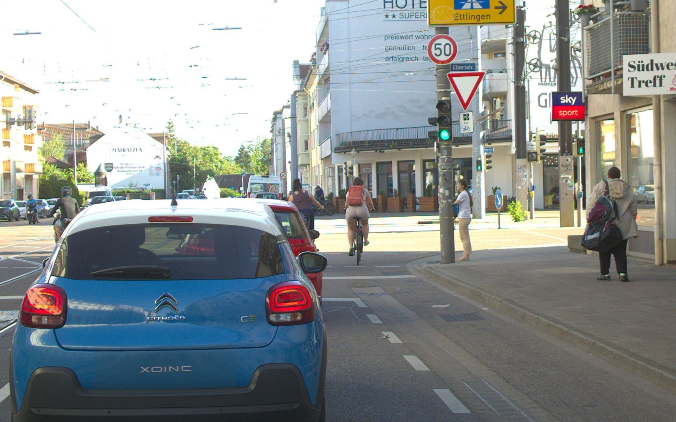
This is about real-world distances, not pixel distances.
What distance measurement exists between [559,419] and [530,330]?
5.00m

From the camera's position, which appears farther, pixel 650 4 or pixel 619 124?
pixel 619 124

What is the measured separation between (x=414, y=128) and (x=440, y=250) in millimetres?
45440

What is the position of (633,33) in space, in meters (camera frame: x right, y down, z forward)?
(4.71, -2.73, 19.08)

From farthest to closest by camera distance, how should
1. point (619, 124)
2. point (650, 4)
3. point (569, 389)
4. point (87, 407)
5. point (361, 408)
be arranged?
1. point (619, 124)
2. point (650, 4)
3. point (569, 389)
4. point (361, 408)
5. point (87, 407)

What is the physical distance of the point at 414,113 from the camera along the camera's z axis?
243ft

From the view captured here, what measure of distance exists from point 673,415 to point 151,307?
12.8ft

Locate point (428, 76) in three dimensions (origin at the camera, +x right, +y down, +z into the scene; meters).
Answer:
(5.70, -7.98, 74.16)

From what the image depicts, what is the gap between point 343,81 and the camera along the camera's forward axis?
74.0 metres

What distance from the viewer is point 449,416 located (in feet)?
27.1

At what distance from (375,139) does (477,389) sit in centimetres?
6457

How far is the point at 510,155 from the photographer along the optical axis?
221 feet

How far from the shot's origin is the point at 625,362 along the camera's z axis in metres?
10.2

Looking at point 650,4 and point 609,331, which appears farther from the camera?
point 650,4

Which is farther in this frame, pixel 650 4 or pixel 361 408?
pixel 650 4

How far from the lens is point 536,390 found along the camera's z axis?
9359mm

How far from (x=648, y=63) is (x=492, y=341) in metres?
7.15

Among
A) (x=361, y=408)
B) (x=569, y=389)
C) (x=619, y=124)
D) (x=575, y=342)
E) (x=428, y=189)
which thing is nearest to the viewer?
(x=361, y=408)

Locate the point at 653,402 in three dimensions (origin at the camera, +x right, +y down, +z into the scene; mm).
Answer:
(2281, 1394, 8644)

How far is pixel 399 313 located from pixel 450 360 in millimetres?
4645

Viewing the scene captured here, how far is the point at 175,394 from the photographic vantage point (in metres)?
6.03

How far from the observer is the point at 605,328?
39.4 feet

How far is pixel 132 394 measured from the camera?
6.04m
